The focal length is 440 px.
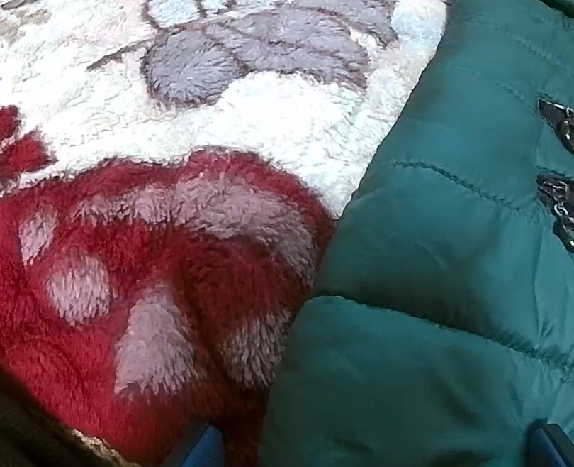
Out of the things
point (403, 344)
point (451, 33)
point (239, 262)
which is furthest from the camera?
point (451, 33)

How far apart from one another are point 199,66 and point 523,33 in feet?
0.429

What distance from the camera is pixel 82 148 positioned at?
136 millimetres

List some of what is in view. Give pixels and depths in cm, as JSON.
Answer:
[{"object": "dark green quilted puffer jacket", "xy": [558, 294], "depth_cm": 9.6}]

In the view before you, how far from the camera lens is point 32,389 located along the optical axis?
4.38 inches

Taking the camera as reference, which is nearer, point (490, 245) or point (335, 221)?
point (490, 245)

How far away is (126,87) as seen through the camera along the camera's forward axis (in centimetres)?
14.9

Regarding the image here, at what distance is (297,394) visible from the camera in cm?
8.6

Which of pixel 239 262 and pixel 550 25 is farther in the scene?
pixel 550 25

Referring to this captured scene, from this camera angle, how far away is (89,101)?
0.146 metres

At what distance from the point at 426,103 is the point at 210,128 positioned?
0.066 meters

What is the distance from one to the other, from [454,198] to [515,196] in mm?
21

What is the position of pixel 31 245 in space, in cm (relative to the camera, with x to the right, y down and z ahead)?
(-7.9, 0.0, 11.9)

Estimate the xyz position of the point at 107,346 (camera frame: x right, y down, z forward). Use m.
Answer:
(-0.051, 0.028, 0.111)

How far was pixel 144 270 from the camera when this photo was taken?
4.54 inches

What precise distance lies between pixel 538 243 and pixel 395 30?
0.413 feet

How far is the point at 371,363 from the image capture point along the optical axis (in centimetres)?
8.6

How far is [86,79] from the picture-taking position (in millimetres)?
152
